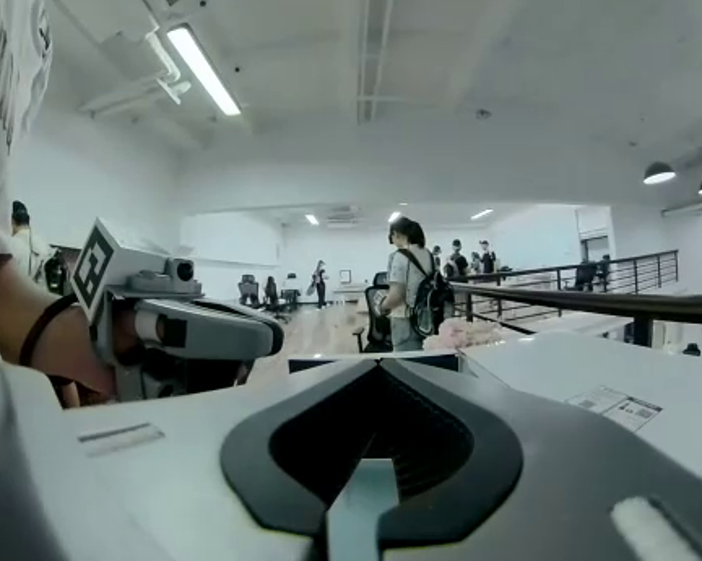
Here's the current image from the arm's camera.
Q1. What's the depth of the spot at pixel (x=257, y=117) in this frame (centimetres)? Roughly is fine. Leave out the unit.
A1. 299

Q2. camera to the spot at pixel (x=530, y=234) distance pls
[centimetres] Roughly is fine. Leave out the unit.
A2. 426

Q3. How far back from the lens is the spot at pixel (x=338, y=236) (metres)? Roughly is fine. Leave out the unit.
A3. 5.24

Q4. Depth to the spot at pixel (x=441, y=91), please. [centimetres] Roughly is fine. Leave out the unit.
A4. 251

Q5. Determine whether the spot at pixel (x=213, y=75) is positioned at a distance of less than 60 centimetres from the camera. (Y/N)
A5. N

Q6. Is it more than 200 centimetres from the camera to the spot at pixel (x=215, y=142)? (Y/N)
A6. Y

